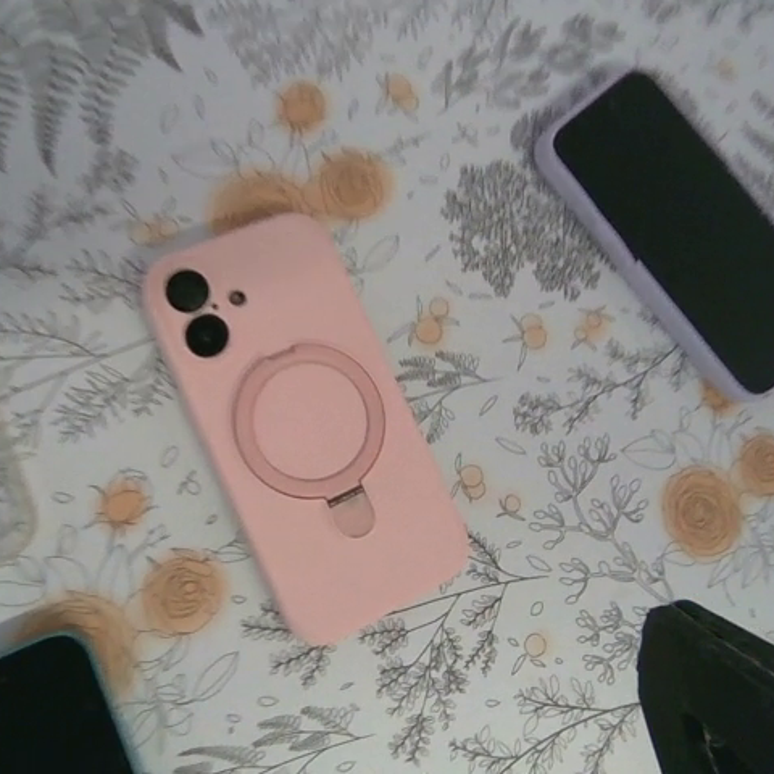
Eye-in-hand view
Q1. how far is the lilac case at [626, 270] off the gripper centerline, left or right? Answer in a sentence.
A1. For the fingers to line up with the lilac case at [626, 270], the hand should shift 13.7 centimetres right.

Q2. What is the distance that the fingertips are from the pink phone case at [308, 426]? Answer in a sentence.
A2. From the end effector fingertips to the pink phone case at [308, 426] it is 16.1 centimetres.

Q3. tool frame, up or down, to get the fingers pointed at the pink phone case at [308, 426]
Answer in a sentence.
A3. In the gripper's own frame, pointing straight at the pink phone case at [308, 426] requires the gripper to move down.

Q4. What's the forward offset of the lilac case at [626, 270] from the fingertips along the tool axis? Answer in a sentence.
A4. The axial distance from the jaws to the lilac case at [626, 270] is 22.6 centimetres.

